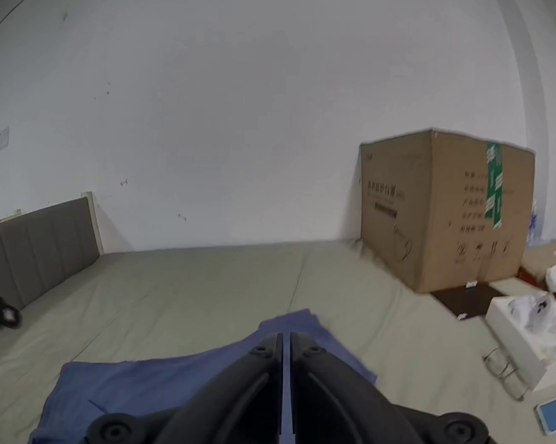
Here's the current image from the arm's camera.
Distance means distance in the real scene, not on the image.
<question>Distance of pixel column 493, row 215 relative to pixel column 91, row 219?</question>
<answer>Looks like 187.5 centimetres.</answer>
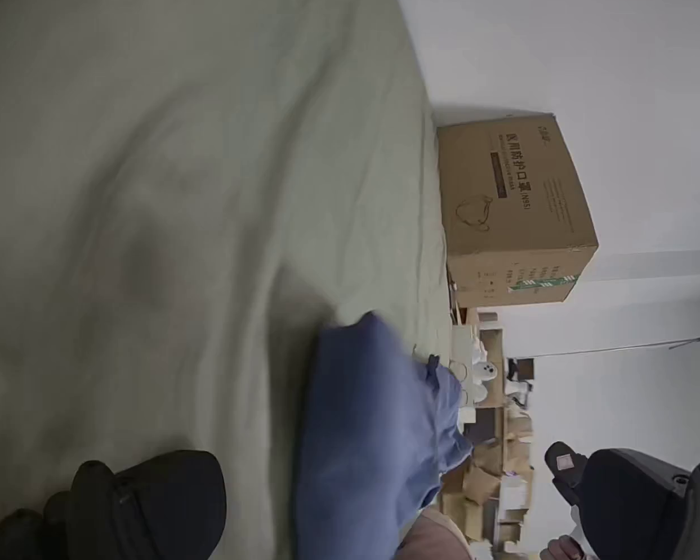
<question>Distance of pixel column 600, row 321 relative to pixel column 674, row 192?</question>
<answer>Looks like 218.3 centimetres.</answer>
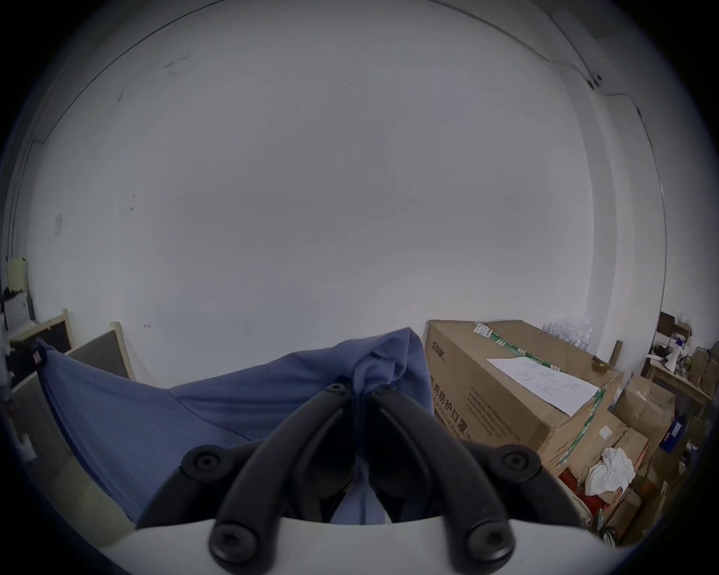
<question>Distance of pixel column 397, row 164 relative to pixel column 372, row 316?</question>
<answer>Looks like 56.1 centimetres.</answer>
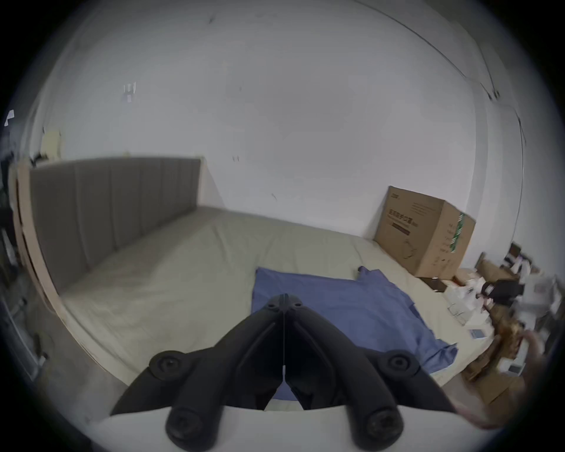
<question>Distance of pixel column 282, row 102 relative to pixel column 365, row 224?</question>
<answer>Looks like 119.5 centimetres.</answer>
